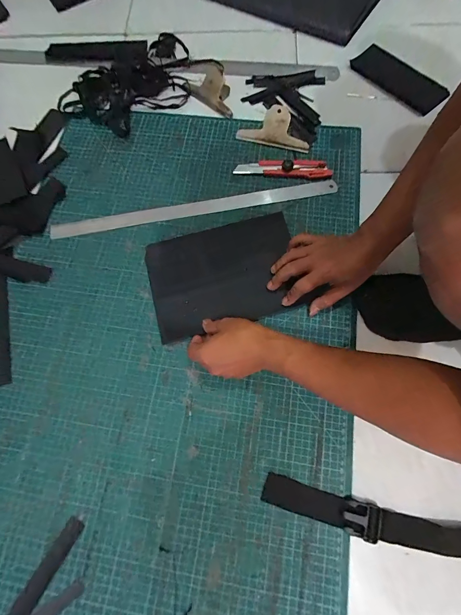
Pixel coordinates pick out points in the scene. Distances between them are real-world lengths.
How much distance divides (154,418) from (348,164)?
0.56 m

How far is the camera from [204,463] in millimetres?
421

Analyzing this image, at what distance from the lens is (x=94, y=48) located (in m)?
0.70

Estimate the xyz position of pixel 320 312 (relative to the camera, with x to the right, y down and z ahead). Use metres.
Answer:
(0.143, 0.009, 0.479)

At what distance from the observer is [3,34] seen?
0.73m

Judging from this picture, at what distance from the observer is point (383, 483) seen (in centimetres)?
41.1

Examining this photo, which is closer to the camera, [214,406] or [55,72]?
[214,406]

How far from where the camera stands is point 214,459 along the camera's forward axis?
0.42 m

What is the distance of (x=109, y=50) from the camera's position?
0.69m

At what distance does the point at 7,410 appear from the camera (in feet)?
1.50

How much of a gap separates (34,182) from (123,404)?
463 mm

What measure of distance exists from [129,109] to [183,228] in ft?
1.00

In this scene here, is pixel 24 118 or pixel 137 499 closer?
pixel 137 499

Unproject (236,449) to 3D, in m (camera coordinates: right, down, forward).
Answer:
(0.008, 0.200, 0.424)

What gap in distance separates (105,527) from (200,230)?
0.47m

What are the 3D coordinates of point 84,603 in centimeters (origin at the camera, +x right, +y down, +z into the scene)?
(-18.3, 36.9, 37.6)

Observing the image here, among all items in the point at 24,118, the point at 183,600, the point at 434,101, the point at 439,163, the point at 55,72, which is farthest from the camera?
the point at 24,118

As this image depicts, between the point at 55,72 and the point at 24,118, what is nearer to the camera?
the point at 55,72

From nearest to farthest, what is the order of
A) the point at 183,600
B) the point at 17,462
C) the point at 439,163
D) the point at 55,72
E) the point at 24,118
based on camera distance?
the point at 439,163, the point at 183,600, the point at 17,462, the point at 55,72, the point at 24,118

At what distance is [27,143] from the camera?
0.61 m

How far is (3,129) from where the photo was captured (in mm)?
624

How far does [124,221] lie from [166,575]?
53.3cm

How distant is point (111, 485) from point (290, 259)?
0.41 meters
